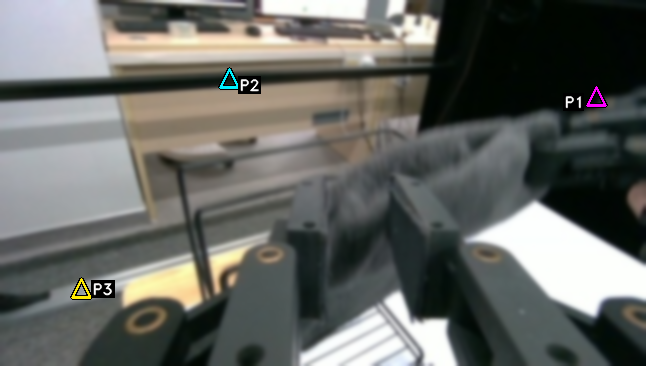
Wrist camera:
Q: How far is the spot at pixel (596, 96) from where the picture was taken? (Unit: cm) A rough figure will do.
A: 121 cm
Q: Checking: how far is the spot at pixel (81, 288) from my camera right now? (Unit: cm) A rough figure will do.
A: 114 cm
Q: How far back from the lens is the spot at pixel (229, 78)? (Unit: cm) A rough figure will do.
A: 101 cm
